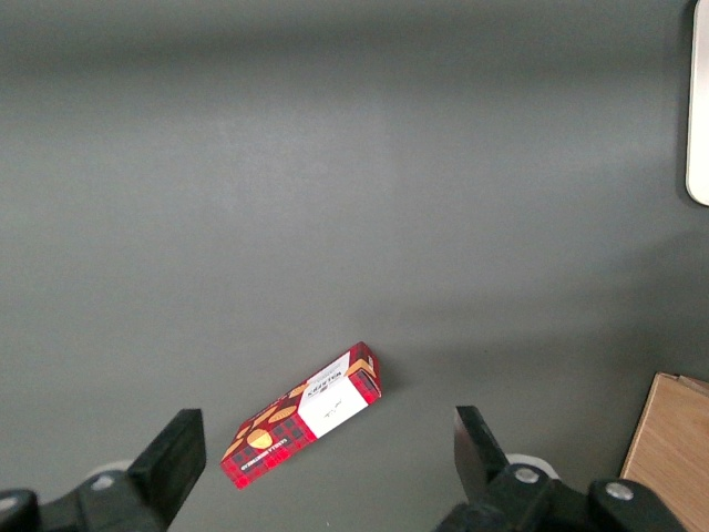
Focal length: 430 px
* **measured depth of point <311, 140>:** 54 cm
* **lens-to-point <177, 136> distance:** 54 cm
* **camera range to point <321, 343>:** 57 cm
* **point <351, 123> camera range:** 53 cm
* **point <407, 416> camera range:** 58 cm
